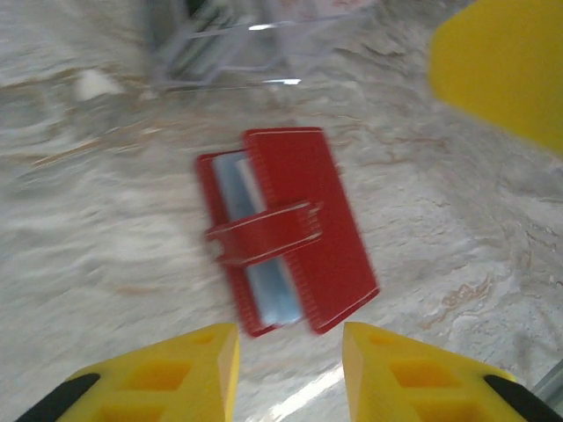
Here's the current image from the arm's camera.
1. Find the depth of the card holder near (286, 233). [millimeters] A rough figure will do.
163
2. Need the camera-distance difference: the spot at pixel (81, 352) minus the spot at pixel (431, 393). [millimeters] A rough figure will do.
103
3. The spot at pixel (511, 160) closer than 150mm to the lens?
no
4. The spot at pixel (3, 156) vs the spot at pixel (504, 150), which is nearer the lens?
spot at pixel (3, 156)
